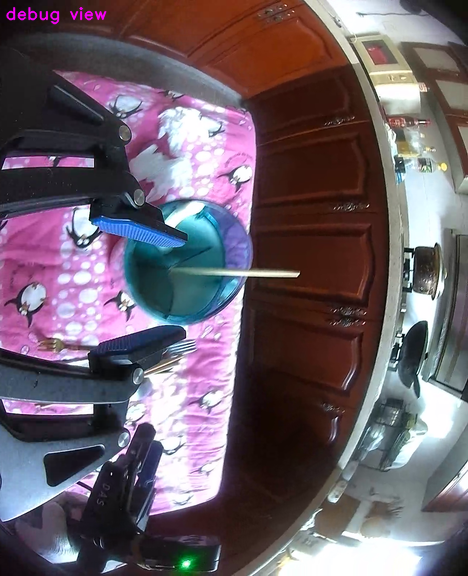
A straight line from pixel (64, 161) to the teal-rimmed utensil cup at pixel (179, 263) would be 8 inches long.
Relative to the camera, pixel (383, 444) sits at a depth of 35 inches.
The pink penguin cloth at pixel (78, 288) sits 9 inches from the camera.
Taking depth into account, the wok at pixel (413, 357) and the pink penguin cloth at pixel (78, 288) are 44 inches apart.
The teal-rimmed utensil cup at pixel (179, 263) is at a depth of 10 inches.
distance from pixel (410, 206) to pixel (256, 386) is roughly 53 inches
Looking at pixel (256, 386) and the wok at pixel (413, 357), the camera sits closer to the wok at pixel (413, 357).
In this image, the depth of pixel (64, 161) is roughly 7 inches.
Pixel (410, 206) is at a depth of 36 inches.
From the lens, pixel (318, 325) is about 34 inches away.
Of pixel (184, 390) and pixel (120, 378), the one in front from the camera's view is pixel (120, 378).
